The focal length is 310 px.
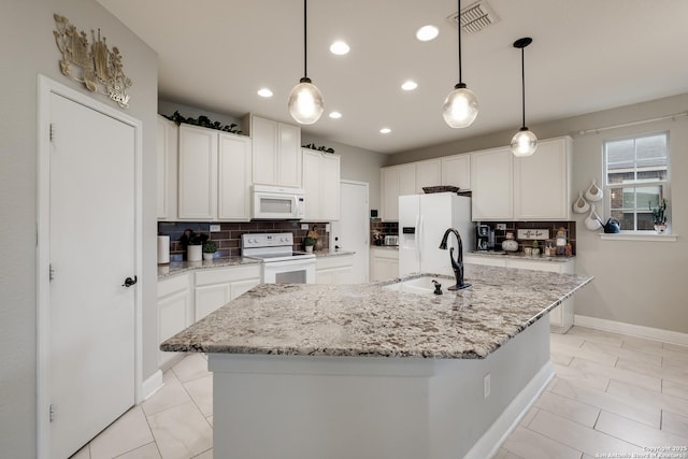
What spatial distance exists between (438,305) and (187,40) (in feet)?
8.31

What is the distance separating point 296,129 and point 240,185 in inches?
44.7

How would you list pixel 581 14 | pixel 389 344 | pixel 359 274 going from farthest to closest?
pixel 359 274 > pixel 581 14 > pixel 389 344

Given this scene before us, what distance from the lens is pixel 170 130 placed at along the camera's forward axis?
3092 mm

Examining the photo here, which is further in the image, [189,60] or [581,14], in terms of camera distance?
[189,60]

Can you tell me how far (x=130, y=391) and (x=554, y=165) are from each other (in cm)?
482

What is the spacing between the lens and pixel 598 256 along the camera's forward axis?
3779mm

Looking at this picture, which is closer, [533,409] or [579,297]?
[533,409]

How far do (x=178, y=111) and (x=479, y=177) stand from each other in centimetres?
398

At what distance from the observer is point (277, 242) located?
435 centimetres

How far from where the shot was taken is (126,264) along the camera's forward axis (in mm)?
2127

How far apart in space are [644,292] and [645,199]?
1061mm

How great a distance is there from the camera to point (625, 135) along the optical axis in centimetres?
359

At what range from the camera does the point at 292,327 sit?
119cm

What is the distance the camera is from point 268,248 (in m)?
4.24

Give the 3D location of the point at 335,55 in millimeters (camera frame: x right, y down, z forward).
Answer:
(-65, -1404, 2502)

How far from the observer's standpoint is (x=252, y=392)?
1.18 meters

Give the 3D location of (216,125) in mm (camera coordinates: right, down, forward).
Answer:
(-1434, -1174, 3492)

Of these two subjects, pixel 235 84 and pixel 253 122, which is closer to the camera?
pixel 235 84

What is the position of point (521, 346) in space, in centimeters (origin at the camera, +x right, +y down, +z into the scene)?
(120, 79, 209)

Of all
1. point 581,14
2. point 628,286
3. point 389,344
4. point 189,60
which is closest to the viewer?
point 389,344

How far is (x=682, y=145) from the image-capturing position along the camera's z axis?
3256mm

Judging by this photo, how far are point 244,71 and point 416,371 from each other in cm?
278
